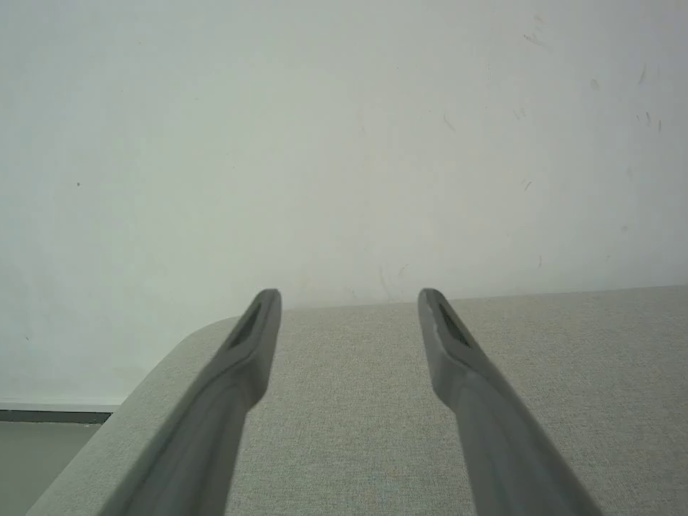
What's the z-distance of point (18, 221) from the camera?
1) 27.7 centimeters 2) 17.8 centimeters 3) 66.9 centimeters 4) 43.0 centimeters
3
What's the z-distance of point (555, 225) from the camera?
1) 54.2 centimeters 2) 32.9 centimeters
1
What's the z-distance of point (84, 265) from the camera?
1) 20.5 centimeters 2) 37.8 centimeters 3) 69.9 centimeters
3
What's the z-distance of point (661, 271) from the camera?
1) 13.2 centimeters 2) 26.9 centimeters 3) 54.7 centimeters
3
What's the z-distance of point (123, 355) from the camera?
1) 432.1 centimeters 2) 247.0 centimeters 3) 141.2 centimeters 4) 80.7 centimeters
4
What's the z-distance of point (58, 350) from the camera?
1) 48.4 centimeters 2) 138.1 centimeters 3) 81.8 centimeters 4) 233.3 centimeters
3
